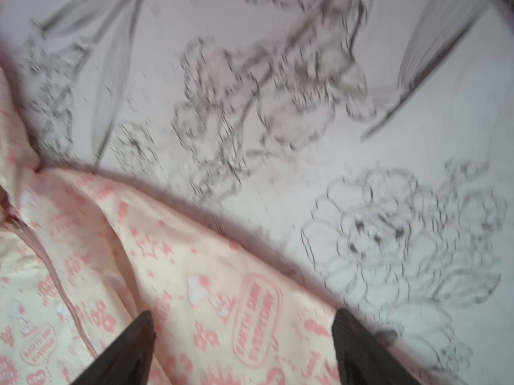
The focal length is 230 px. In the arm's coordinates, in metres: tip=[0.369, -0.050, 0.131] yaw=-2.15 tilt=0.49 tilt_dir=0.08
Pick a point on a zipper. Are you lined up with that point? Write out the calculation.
Zipper: at (17, 228)
Spot straight below the gripper: (285, 243)
Error right in the picture ≈ -0.350 m
Error up in the picture ≈ -0.010 m (measured parallel to the ground, though from here the point appears above the landing spot)
Picture right, in the arm's axes = (cos(yaw), sin(yaw)) = (cos(-2.15), sin(-2.15)) = (-0.547, -0.837)
Picture up, in the arm's axes = (-sin(yaw), cos(yaw)) = (0.837, -0.547)
Move = error right × picture right + error up × picture up = -0.350 × (-0.547, -0.837) + (-0.010) × (0.837, -0.547) = (0.183, 0.298) m
New position = tip + move = (0.369, -0.050) + (0.183, 0.298) = (0.552, 0.248) m
Distance to move = √(0.183² + 0.298²) = 0.350 m
Lined up (within 0.02 m)? 0.350 ≥ 0.02, so no
